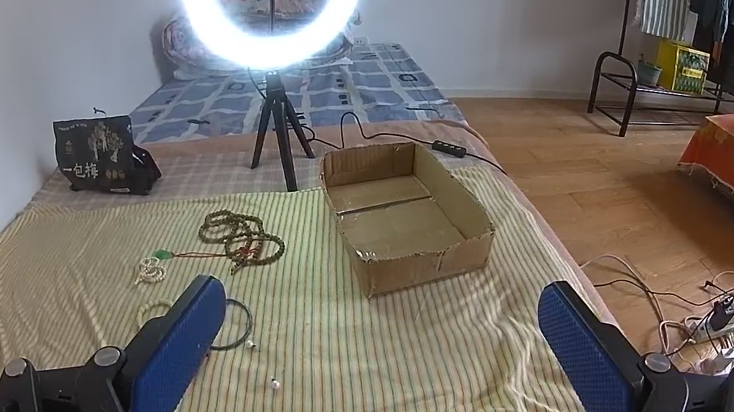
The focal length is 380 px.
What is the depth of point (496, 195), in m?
0.595
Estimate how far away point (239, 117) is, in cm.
94.2
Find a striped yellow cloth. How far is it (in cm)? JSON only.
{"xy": [424, 410], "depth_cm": 29.4}
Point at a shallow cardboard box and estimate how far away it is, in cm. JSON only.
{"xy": [411, 224], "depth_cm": 53.0}
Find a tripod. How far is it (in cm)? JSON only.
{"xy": [278, 105], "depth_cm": 60.1}
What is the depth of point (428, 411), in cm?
29.3
